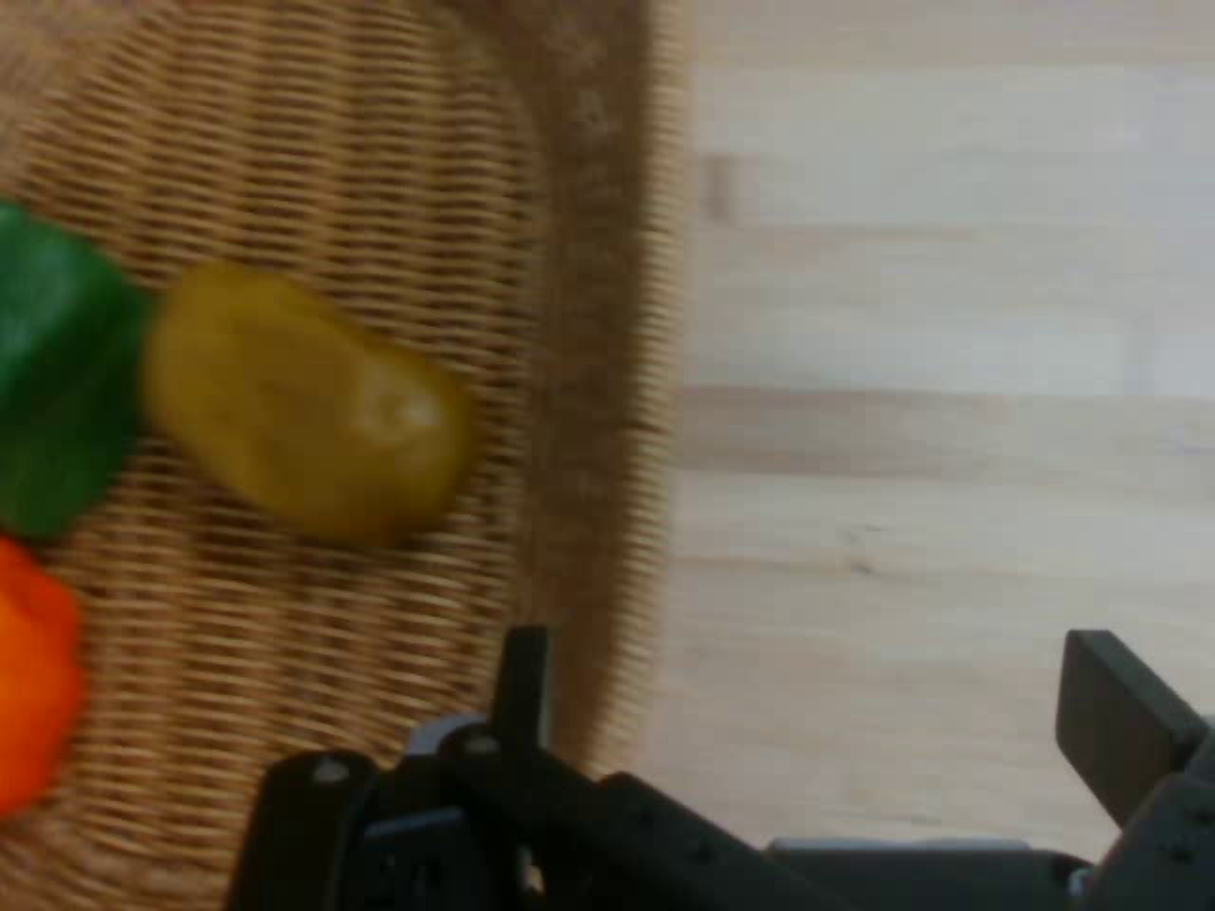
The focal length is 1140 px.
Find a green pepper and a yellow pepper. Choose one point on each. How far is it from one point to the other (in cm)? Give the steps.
Green pepper: at (57, 372), depth ~ 29.3 cm
Yellow pepper: at (304, 405), depth ~ 27.7 cm
Offset in the image plane ~ 6.7 cm
Depth offset = 29.3 - 27.7 = 1.6 cm
Total distance = sqrt(offset in the image plane**2 + depth offset**2) = sqrt(6.7**2 + 1.6**2) = 6.9 cm
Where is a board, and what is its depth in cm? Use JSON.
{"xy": [931, 380], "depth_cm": 31.1}
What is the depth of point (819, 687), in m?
0.30
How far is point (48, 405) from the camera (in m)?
0.29
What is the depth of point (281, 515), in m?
0.29
